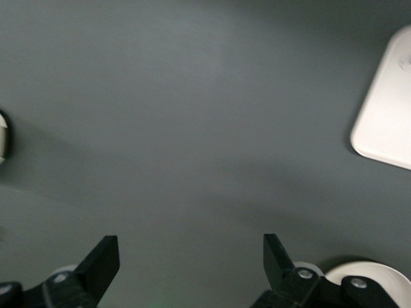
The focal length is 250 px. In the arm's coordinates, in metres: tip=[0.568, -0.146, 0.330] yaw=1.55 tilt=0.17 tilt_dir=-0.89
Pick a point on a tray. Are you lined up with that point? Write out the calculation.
Tray: pixel (385, 122)
Going straight down, the gripper lands at: (224, 154)
Offset right in the image ~ 0.287 m
Offset up in the image ~ 0.060 m
Image right, in the arm's axes = (cos(yaw), sin(yaw)) = (cos(1.55), sin(1.55)) = (0.021, 1.000)
Image up, in the arm's axes = (-sin(yaw), cos(yaw)) = (-1.000, 0.021)
Move = offset right * image right + offset up * image up = 0.287 * (0.021, 1.000) + 0.060 * (-1.000, 0.021) = (-0.054, 0.288) m
Goal = tip + move = (0.568, -0.146) + (-0.054, 0.288) = (0.514, 0.142) m
Distance to move = sqrt((-0.054)**2 + 0.288**2) = 0.293 m
Lined up (within 0.02 m)? 0.293 >= 0.02, so no
